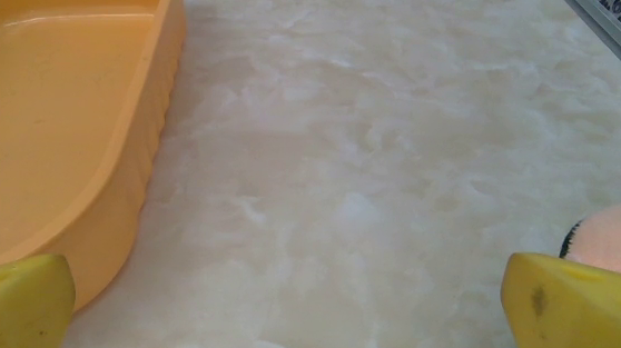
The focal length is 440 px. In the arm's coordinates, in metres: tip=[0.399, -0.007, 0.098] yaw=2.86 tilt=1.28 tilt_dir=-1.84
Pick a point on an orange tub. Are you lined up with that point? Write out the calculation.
Orange tub: pixel (41, 129)
Going straight down, the gripper lands: below the picture
Error right in the picture ≈ -0.136 m
Error up in the picture ≈ 0.123 m
Picture right, in the arm's axes = (cos(yaw), sin(yaw)) = (cos(2.86), sin(2.86)) = (-0.961, 0.278)
Picture up, in the arm's axes = (-sin(yaw), cos(yaw)) = (-0.278, -0.961)
Move = error right · picture right + error up · picture up = -0.136 · (-0.961, 0.278) + 0.123 · (-0.278, -0.961) = (0.097, -0.156) m
Goal = tip + move = (0.399, -0.007) + (0.097, -0.156) = (0.496, -0.163) m
Length of the move = √(0.097² + (-0.156)²) = 0.184 m
Lined up (within 0.02 m)? 0.184 ≥ 0.02, so no
